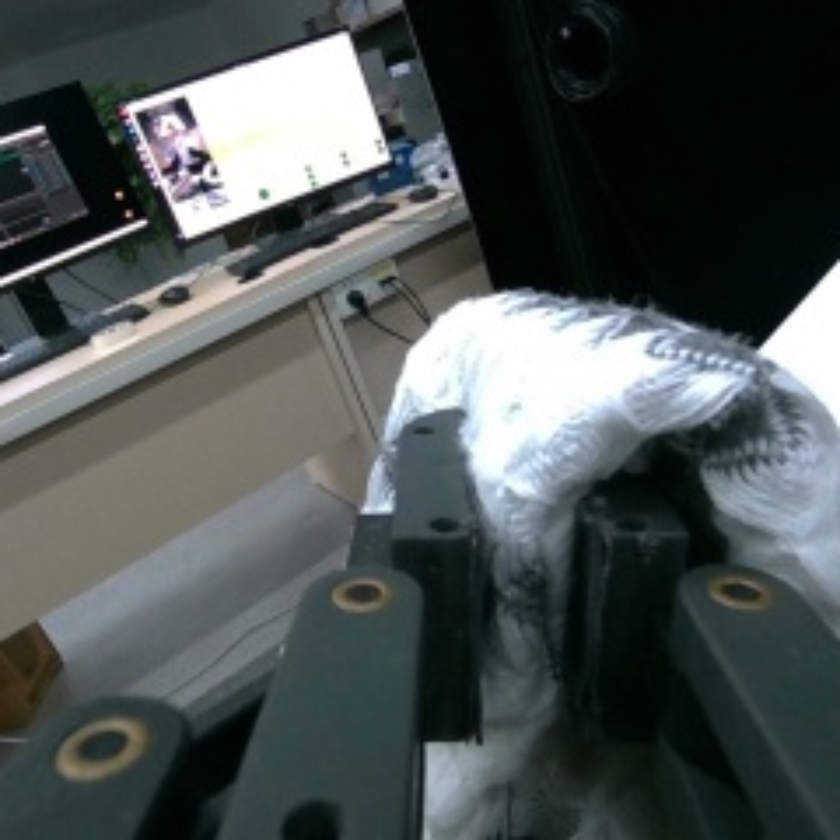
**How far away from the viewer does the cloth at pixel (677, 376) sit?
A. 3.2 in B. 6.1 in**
A

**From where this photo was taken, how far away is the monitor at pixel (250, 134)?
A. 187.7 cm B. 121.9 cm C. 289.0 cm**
A

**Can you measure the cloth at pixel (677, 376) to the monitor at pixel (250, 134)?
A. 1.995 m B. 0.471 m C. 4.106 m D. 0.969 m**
A

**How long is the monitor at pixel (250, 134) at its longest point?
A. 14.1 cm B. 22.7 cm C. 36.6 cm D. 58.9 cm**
D

